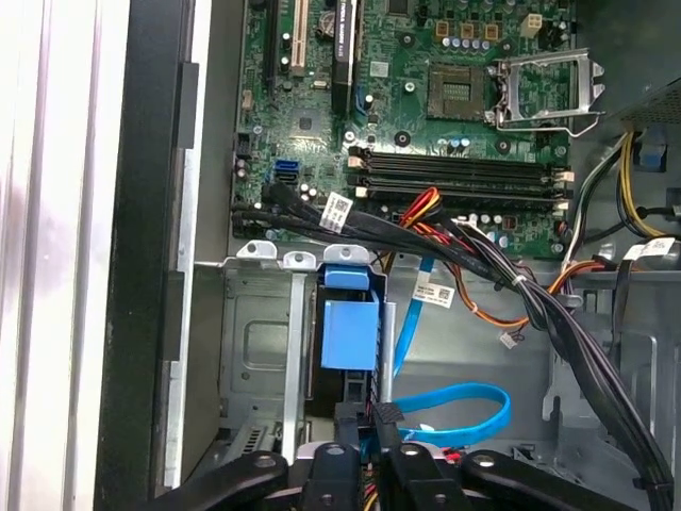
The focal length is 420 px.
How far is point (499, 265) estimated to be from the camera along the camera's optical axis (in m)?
0.246

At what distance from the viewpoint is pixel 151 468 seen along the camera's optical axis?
14.3cm

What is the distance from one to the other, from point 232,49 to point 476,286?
24.2 cm

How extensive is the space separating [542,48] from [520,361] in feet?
0.775

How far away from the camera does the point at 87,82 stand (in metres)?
0.320

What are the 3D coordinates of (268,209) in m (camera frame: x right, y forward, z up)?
(-0.048, 0.296, 0.036)

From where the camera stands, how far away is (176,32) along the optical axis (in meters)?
0.147

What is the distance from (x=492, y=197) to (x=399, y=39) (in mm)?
139

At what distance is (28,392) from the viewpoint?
312mm

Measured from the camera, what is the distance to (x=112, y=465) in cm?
14.2

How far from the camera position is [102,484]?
14.1 centimetres

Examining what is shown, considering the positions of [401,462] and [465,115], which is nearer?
[401,462]

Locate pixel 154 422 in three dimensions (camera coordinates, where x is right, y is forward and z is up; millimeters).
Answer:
(-63, 144, -56)

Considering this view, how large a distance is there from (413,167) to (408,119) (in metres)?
0.039

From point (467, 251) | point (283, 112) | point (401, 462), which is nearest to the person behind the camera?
point (401, 462)

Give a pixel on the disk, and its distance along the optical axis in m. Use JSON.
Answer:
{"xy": [351, 332], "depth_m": 0.163}

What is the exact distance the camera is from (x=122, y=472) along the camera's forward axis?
0.465 ft

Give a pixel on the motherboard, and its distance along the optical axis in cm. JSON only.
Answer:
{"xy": [426, 106], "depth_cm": 31.0}
